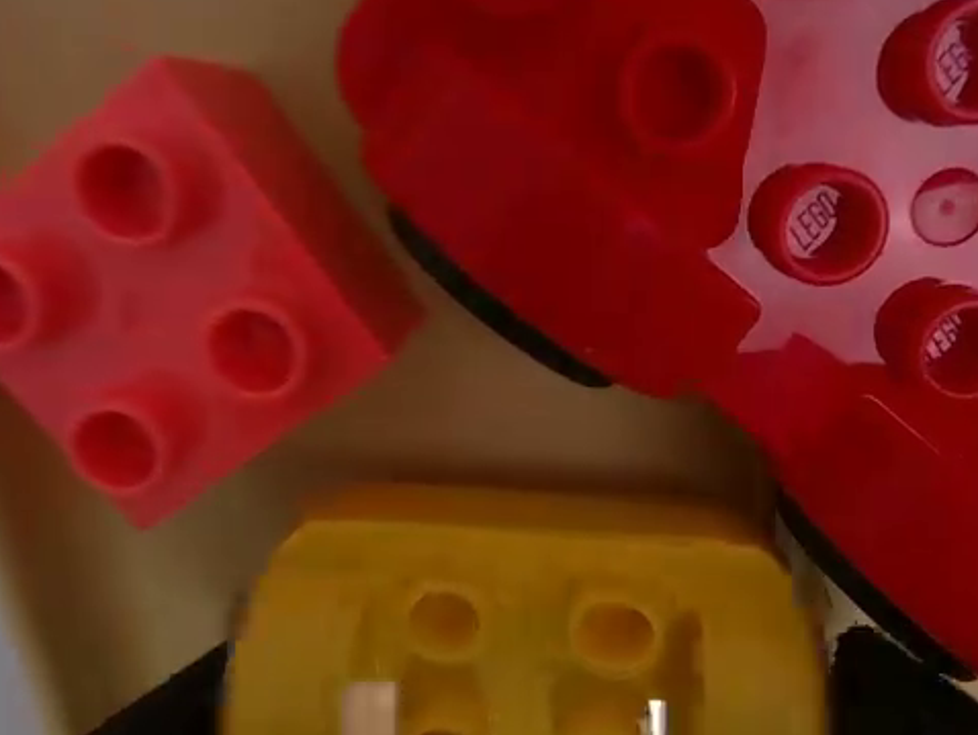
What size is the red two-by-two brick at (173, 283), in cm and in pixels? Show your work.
Real span ~ 3.7 cm
Edge pixels: (18, 401), (324, 171)
Apparent span = sqrt((324 - 18)**2 + (401 - 171)**2) = 383 px
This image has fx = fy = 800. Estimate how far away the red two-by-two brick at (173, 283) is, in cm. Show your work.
Depth = focal length * real span / apparent span = 800 * 3.7 / 383 = 7.7 cm
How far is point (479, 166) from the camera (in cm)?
6.2
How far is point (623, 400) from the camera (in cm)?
9.5
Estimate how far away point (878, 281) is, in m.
0.071
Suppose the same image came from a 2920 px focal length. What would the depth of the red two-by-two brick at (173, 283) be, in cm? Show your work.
Depth = focal length * real span / apparent span = 2920 * 3.7 / 383 = 28.2 cm
